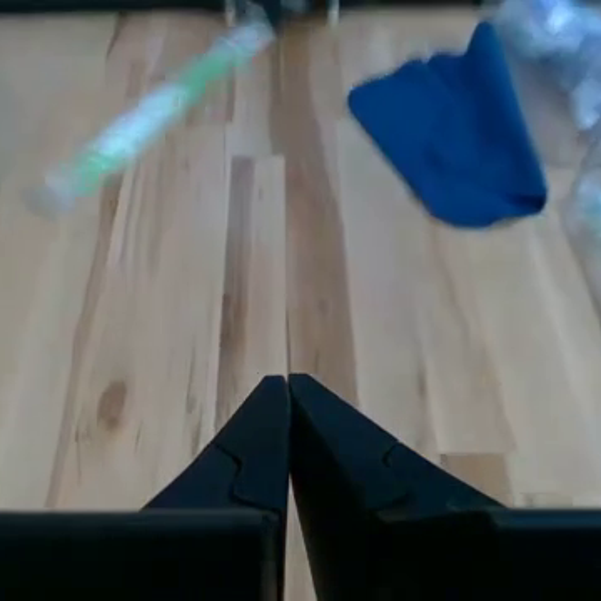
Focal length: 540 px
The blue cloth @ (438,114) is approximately 4.5 in in width.
